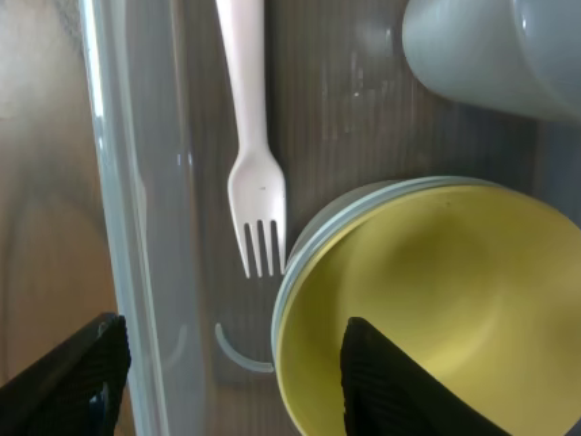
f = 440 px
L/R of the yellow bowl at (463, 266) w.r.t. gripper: Right.
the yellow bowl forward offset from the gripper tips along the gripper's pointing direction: 9.5 cm.
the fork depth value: 19.5 cm.
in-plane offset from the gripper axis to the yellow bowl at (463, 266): 10.6 cm right and 4.2 cm down.
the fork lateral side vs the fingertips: Right.
